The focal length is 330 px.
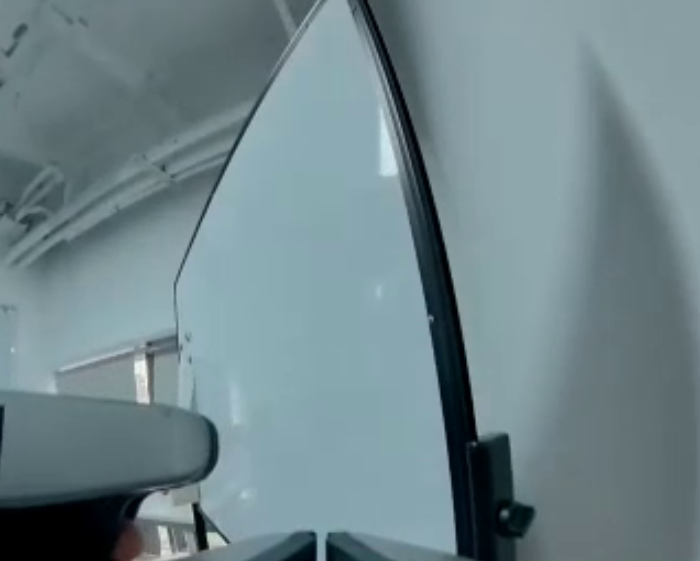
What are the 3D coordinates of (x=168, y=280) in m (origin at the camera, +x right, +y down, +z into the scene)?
(-1.248, -0.049, 2.147)

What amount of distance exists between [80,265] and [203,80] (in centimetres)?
179.4

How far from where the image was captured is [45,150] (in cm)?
209.5

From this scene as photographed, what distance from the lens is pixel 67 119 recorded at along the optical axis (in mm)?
1967

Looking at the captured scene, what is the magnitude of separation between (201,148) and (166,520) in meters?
1.955

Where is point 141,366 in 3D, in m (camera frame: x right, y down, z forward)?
(-1.521, 0.560, 2.097)

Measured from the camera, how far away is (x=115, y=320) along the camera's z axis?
219.0cm

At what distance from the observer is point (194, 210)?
7.270 ft

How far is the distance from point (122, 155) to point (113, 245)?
2.362 ft

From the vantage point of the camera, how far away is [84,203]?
193.8 centimetres

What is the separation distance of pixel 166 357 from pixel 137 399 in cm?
42.1

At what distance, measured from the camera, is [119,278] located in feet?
7.403

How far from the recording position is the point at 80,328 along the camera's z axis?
2258 millimetres

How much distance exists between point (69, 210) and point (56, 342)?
1251mm

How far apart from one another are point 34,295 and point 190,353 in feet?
8.758

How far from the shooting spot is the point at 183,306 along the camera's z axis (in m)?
1.193

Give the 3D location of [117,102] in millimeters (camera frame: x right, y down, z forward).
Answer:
(-1540, -1345, 2001)

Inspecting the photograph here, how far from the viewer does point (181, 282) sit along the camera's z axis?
4.063 ft
